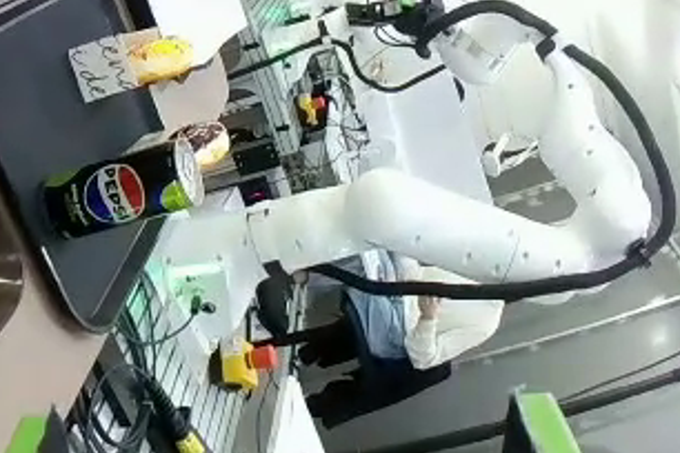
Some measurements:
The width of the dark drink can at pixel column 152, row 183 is 0.05 m.
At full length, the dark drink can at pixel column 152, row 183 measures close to 0.12 m.
